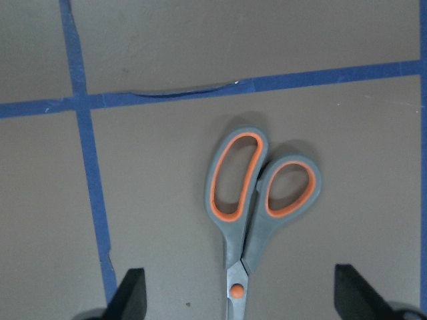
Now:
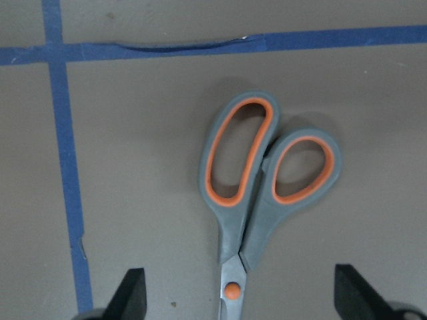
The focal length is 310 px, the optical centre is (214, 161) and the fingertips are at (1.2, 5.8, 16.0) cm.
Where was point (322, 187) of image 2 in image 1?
[307, 202]
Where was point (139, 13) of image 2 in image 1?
[149, 67]
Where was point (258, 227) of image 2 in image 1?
[256, 237]
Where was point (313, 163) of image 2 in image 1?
[299, 182]
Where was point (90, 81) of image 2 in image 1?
[111, 124]
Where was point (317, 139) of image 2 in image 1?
[300, 163]
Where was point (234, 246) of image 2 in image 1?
[237, 253]
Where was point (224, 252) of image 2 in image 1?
[228, 259]
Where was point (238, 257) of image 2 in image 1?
[240, 262]
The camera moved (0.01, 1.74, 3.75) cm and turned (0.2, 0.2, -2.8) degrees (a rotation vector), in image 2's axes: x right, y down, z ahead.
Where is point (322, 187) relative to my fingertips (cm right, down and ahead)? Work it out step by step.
Same point in image 1: (307, 202)
Lens distortion: small
With the camera's turn undone = (307, 202) rotated by (-0.2, -0.2, 2.8) degrees = (304, 208)
Disparity in y = 208 − 187 = 21 px
Pixels from centre = 208 − 161 = 47 px
Depth = (focal length × move down − pixels from centre × move ahead) ÷ disparity = (310 × 1.74 − 47 × 3.75) ÷ 21 = (539.4 − 176.25) ÷ 21 = 363.15 ÷ 21 = 17.3 cm
Right of the camera = (x − centre x) × depth ÷ focal length = (322 − 214) × 17.3 ÷ 310 = 6.0 cm
Down from the camera = (y − centre y) × depth ÷ focal length = (187 − 161) × 17.3 ÷ 310 = 1.5 cm
From the fingertips = (right, down, depth) − fingertips = (6.0, 1.5, 17.3) − (1.2, 5.8, 16.0) = (4.8, -4.3, 1.3) cm
Between the fingers? no
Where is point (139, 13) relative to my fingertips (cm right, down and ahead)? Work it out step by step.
Same point in image 1: (149, 67)
Lens distortion: small
With the camera's turn undone = (149, 67) rotated by (-0.2, -0.2, 2.8) degrees = (153, 65)
Disparity in y = 65 − 13 = 52 px
Pixels from centre = 65 − 161 = -96 px
Depth = (focal length × move down − pixels from centre × move ahead) ÷ disparity = (310 × 1.74 − (-96) × 3.75) ÷ 52 = (539.4 − (-360)) ÷ 52 = 899.4 ÷ 52 = 17.3 cm
Right of the camera = (x − centre x) × depth ÷ focal length = (139 − 214) × 17.3 ÷ 310 = -4.2 cm
Down from the camera = (y − centre y) × depth ÷ focal length = (13 − 161) × 17.3 ÷ 310 = -8.3 cm
From the fingertips = (right, down, depth) − fingertips = (-4.2, -8.3, 17.3) − (1.2, 5.8, 16.0) = (-5.4, -14.1, 1.3) cm
Between the fingers? no
